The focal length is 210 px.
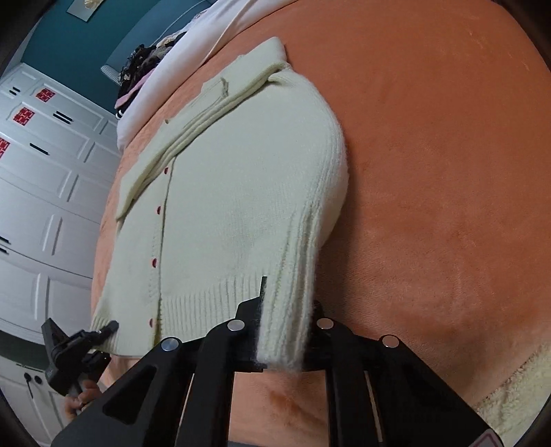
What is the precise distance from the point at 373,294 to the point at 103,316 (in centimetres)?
48.1

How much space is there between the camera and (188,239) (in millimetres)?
214

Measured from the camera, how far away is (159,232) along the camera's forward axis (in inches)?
10.21

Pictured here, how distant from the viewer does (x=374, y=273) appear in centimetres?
11.1

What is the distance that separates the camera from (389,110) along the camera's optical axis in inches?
5.35

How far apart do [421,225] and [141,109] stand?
1.109m

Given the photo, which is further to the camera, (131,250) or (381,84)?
(131,250)

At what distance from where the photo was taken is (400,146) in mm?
123

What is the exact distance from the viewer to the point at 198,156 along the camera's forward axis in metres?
0.267

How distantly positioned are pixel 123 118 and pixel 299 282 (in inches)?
47.64

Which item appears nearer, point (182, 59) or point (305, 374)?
point (305, 374)

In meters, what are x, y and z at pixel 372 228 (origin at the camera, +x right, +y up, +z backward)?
(0.059, 0.000, -0.120)

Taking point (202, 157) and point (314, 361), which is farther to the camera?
point (202, 157)

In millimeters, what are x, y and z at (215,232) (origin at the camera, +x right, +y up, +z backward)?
(-56, -3, -192)

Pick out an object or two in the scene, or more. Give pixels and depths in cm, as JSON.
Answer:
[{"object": "cardigan", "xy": [234, 193], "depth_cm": 19.4}]

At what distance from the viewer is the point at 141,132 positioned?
0.760 meters

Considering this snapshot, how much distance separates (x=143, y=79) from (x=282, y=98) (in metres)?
1.070

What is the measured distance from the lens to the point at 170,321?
187mm
